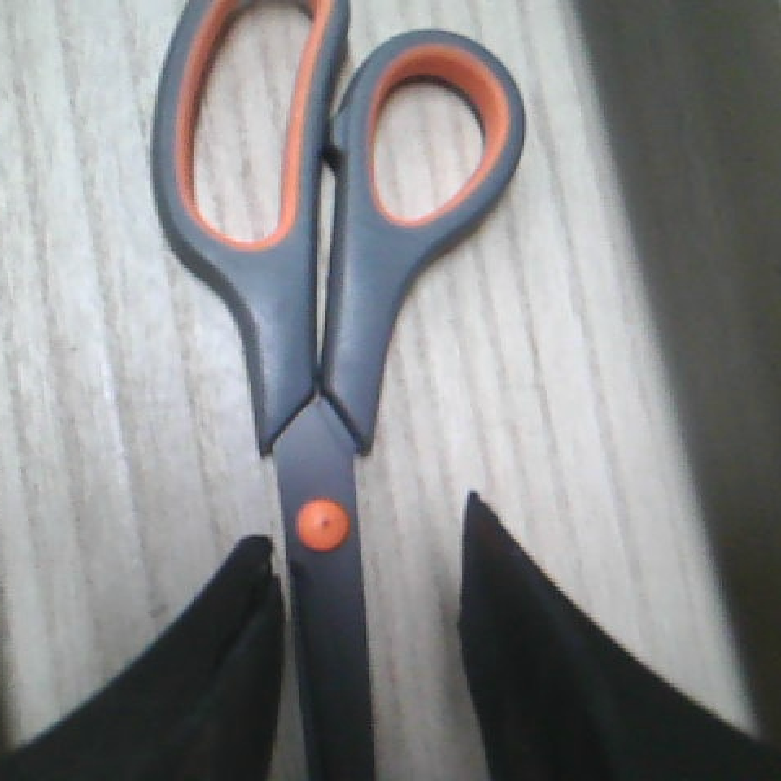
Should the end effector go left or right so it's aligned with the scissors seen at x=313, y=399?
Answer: Left
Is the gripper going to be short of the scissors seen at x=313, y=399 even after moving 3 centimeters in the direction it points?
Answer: Yes
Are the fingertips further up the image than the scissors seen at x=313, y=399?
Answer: No
